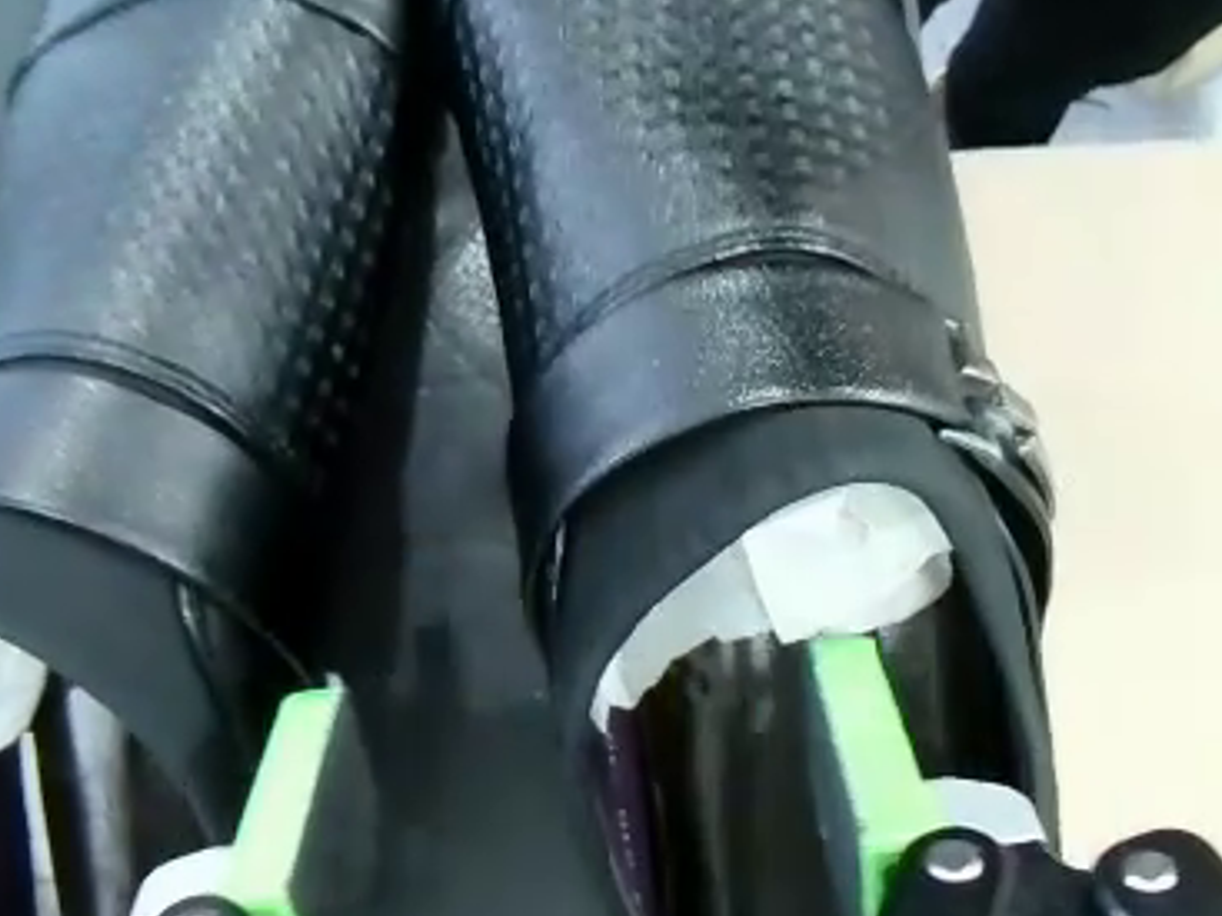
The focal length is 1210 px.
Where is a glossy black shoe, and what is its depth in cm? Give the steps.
Location: (707, 151)
Endpoints: (515, 425), (973, 322)
Span in pixels = √((973 - 515)² + (425 - 322)²) = 469 px
Actual span ≈ 6.5 cm
Distance = focal length · actual span / span in pixels = 1210 · 6.5 / 469 = 16.8 cm
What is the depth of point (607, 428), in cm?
14.9
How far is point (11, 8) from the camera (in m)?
0.240
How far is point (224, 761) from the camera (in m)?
0.154
